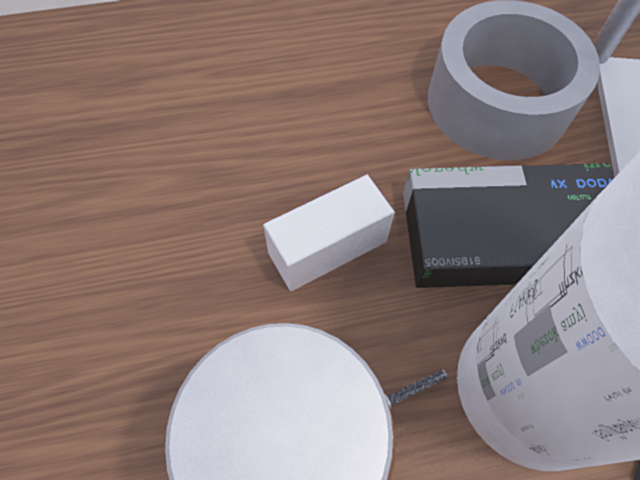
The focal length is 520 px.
Question: For this image, determine the depth of the bolt at (416, 387).
Answer: Around 287mm.

Question: Between the spot at (537, 276) and the spot at (529, 193), which is nearer the lens?
Answer: The spot at (537, 276).

Question: What's the additional depth of the box at (492, 218) compared with the spot at (279, 472)?
Answer: Around 129mm.

Question: I need to know: is the spot at (228, 237) over 100mm from the camera? Answer yes or no.
Answer: Yes.

Question: In this picture, how far from the camera is the spot at (429, 47)?
Answer: Around 415mm.

Question: Camera distance of the spot at (342, 346)?
Answer: Around 202mm.

Question: Tell me the distance from the camera to the spot at (51, 454).
Answer: Around 277mm.

